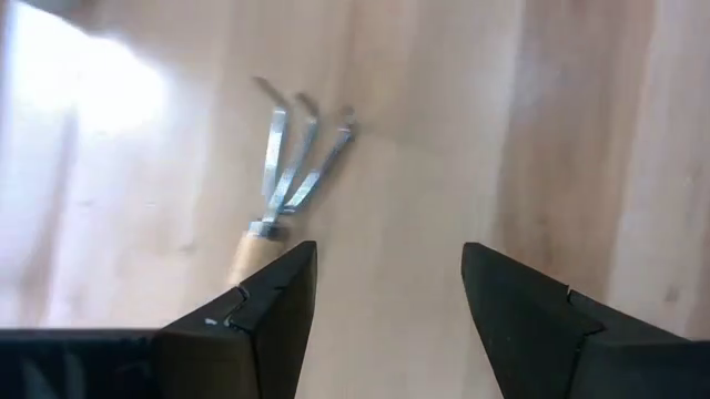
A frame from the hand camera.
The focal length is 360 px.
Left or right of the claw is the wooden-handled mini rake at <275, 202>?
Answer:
Left, no doubt.
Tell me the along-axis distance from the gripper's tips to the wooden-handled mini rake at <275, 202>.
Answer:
5.8 cm more.
